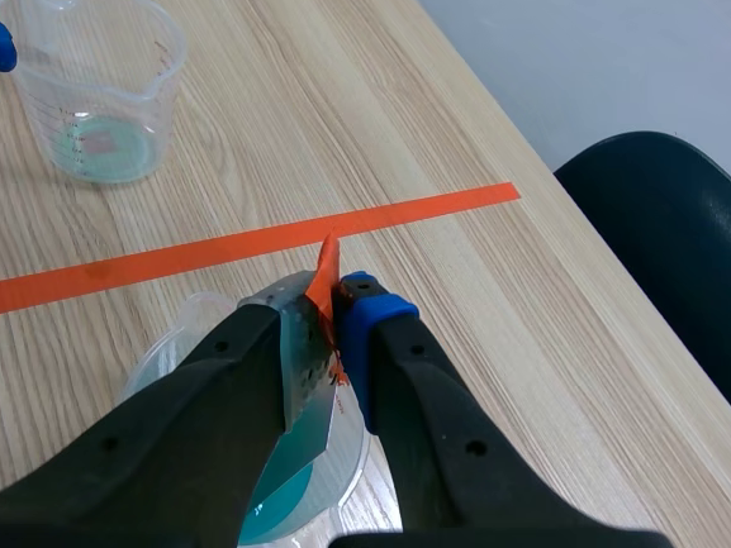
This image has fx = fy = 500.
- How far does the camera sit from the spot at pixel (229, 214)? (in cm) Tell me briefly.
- 34.1 centimetres.
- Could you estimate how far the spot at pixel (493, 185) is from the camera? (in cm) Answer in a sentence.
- The camera is 45.5 centimetres from the spot at pixel (493, 185).
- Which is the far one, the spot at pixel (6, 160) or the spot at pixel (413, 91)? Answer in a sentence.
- The spot at pixel (413, 91) is farther.
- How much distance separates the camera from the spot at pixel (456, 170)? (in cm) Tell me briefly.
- About 44.9 centimetres from the camera.
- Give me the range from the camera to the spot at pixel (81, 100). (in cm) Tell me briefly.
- About 25.2 centimetres from the camera.
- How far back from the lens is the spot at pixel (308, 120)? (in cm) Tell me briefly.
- Looks like 41.8 centimetres.
